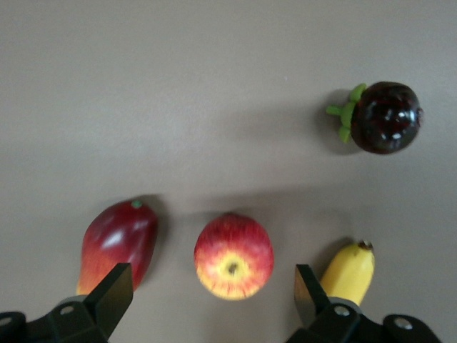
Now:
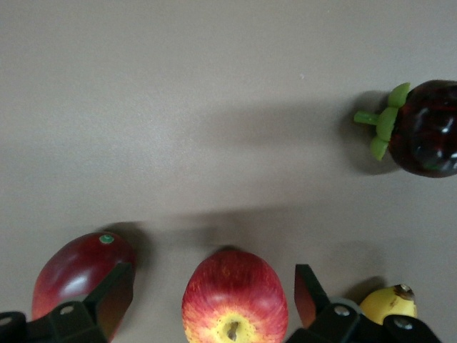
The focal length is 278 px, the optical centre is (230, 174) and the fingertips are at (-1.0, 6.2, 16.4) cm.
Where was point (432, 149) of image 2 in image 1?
[378, 133]
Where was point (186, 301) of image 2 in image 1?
[198, 246]
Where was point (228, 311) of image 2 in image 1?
[228, 253]
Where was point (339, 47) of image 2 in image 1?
[314, 55]
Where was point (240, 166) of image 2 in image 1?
[238, 150]
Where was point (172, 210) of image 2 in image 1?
[185, 184]
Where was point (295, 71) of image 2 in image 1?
[280, 74]
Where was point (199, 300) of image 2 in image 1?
[207, 246]
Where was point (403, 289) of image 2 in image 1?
[365, 244]
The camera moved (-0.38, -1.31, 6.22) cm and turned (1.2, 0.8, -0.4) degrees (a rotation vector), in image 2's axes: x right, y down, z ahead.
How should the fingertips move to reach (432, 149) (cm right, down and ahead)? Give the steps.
Same point in image 1: (378, 133)
Lens distortion: small
Corrected for the turn = (378, 133) rotated by (-1.2, -0.8, 0.4) degrees = (373, 140)
Shift in x = 373 - 432 = -59 px
Pixels from centre = 373 - 230 = 143 px
Depth = (focal length × move right - pixels from centre × move ahead) / shift = (278 × (-0.38) - 143 × 6.22) / (-59) = (-105.64 - 889.46) / (-59) = -995.1 / (-59) = 16.9 cm
Right of the camera = (x - centre x) × depth / focal length = (432 - 230) × 16.9 / 278 = 12.3 cm
Down from the camera = (y - centre y) × depth / focal length = (149 - 174) × 16.9 / 278 = -1.5 cm
Offset = (right, down, depth) - fingertips = (12.3, -1.5, 16.9) - (-1.0, 6.2, 16.4) = (13.3, -7.7, 0.5) cm
Would the fingertips close on that exact spot? no
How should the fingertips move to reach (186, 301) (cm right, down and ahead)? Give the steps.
Same point in image 1: (198, 246)
Lens distortion: small
Corrected for the turn = (198, 246) rotated by (-1.2, -0.8, 0.4) degrees = (193, 252)
Shift in y = 252 - 301 = -49 px
Pixels from centre = 252 - 174 = 78 px
Depth = (focal length × move down - pixels from centre × move ahead) / shift = (278 × (-1.31) - 78 × 6.22) / (-49) = (-364.18 - 485.16) / (-49) = -849.34 / (-49) = 17.3 cm
Right of the camera = (x - centre x) × depth / focal length = (186 - 230) × 17.3 / 278 = -2.7 cm
Down from the camera = (y - centre y) × depth / focal length = (301 - 174) × 17.3 / 278 = 7.9 cm
Offset = (right, down, depth) - fingertips = (-2.7, 7.9, 17.3) - (-1.0, 6.2, 16.4) = (-1.7, 1.7, 0.9) cm
Would the fingertips close on that exact spot? maybe
